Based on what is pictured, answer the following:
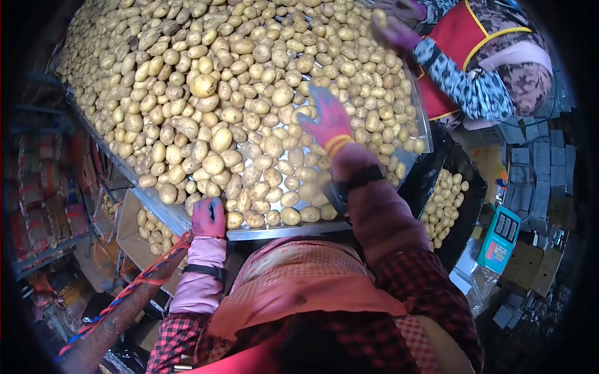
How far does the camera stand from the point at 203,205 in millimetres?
414

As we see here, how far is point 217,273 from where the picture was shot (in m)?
0.387

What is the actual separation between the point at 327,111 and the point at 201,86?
0.283 metres

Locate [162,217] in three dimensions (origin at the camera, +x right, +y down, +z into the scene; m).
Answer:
(-0.385, 0.076, 0.455)

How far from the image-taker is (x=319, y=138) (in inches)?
15.40

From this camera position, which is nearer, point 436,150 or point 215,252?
point 215,252

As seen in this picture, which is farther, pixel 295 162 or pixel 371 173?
pixel 295 162

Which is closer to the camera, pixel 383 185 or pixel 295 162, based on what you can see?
pixel 383 185

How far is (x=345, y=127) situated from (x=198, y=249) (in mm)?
421

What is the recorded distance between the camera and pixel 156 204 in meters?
0.444

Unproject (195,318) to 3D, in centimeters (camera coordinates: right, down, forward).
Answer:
(-17.4, 22.1, 24.6)

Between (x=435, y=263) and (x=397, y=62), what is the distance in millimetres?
566

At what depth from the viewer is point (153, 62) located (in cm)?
26.4

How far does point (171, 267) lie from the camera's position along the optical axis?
30.1 cm

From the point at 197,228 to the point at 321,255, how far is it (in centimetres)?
29.7

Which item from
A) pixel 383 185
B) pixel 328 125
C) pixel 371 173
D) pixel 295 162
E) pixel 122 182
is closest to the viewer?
pixel 383 185

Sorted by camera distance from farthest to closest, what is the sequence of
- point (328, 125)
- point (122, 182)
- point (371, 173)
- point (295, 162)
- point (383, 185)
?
point (122, 182), point (295, 162), point (328, 125), point (371, 173), point (383, 185)

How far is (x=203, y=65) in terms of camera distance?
346 millimetres

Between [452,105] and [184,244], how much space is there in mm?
845

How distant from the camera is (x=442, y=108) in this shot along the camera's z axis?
44.6cm

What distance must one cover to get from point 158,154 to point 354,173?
453 millimetres

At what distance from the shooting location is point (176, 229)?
463 millimetres

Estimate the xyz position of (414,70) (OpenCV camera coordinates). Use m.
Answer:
(0.389, -0.394, 0.449)
